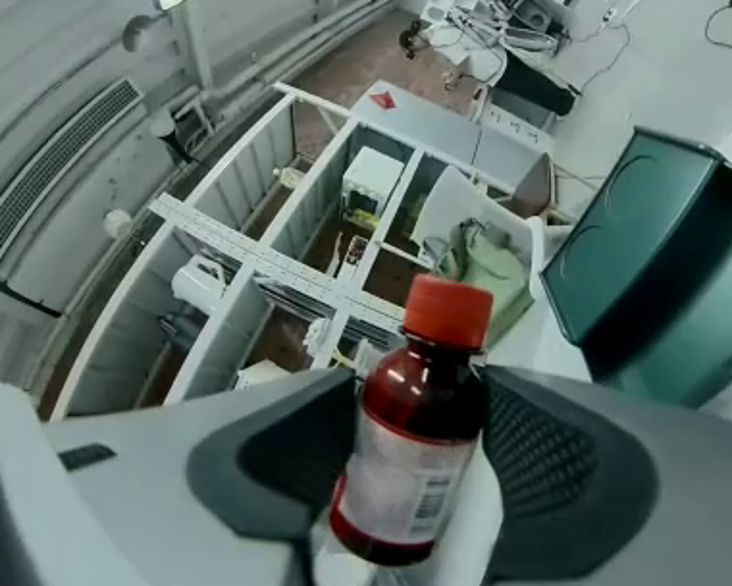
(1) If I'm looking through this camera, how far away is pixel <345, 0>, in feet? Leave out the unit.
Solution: 8.5
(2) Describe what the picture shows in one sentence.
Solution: A gripper holds a dark red bottle with a red cap and a pale label above a white-framed shelving unit with several compartments, with a dark green box-like object to the right.
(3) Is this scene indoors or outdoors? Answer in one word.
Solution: Indoors
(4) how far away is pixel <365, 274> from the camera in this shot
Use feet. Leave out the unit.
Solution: 4.0
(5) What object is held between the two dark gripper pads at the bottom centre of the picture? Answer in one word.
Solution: Bottle
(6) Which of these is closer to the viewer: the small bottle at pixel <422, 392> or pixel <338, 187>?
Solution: small bottle at pixel <422, 392>
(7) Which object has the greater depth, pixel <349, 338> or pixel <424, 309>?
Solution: pixel <349, 338>
